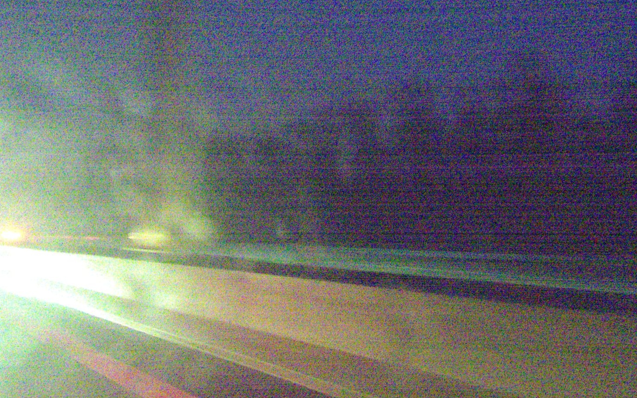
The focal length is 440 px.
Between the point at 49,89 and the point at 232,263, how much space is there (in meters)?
5.57

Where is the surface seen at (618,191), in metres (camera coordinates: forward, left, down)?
(46.67, -32.94, -0.80)

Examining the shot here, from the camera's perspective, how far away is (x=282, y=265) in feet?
24.0

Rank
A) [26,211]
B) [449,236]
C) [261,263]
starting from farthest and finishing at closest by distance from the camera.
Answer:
[449,236], [26,211], [261,263]

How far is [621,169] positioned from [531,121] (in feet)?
35.9

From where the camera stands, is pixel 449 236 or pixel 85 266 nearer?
pixel 85 266

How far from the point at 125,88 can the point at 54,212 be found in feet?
9.05

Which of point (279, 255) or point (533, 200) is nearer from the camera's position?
point (279, 255)

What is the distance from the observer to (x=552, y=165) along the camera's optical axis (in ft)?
154

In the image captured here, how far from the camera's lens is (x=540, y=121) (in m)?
46.8

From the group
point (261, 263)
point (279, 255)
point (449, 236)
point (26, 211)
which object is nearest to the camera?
point (279, 255)

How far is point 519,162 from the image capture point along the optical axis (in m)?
49.3

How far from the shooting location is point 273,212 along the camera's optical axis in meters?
2.61

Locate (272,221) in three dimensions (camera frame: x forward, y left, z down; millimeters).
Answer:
(2668, 279, 137)

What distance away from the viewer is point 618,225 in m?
46.4

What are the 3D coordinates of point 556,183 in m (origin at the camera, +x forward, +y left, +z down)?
(47.49, -26.40, -1.60)

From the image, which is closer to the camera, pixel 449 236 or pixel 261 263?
pixel 261 263

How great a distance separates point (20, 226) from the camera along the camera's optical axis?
14.4 metres

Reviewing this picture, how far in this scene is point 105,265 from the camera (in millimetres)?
7478

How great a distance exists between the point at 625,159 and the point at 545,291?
52.3 m

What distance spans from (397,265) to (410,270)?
186 mm

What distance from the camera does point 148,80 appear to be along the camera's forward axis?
5.51ft

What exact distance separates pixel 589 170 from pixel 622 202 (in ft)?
62.6
